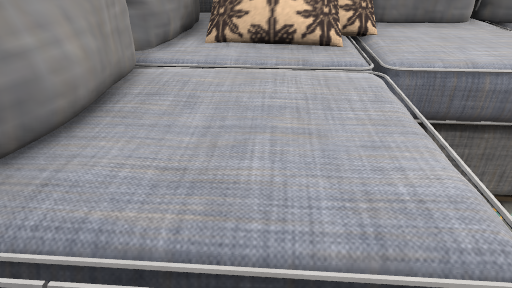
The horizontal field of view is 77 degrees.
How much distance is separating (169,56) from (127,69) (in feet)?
0.568

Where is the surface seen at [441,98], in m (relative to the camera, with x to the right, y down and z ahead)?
(0.472, -0.116, 0.820)

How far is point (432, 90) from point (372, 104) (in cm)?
34.0

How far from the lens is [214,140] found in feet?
1.531

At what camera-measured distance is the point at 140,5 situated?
86.9 centimetres

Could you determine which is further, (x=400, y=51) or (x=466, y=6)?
(x=466, y=6)

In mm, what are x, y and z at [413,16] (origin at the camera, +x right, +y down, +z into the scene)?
(614, -497, 1258)

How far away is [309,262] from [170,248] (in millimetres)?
130

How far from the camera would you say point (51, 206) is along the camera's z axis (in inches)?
13.39

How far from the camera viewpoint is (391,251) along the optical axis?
29.5cm

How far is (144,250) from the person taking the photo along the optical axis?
0.304 m

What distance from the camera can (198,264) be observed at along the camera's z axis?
288mm

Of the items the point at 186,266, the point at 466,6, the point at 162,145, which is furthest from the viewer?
the point at 466,6

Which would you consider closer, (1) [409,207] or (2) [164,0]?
(1) [409,207]

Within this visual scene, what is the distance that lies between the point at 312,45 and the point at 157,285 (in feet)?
2.713

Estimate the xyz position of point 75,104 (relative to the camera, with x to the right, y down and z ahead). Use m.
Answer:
(-0.284, -0.062, 0.508)

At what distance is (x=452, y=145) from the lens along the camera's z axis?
918 millimetres

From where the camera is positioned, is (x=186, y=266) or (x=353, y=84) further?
(x=353, y=84)

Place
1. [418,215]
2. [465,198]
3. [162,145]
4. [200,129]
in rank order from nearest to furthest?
[418,215]
[465,198]
[162,145]
[200,129]

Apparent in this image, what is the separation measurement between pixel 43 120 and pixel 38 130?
1.6 cm

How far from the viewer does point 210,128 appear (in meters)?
0.500

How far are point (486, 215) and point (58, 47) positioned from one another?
0.571 meters

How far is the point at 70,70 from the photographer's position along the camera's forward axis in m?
0.478
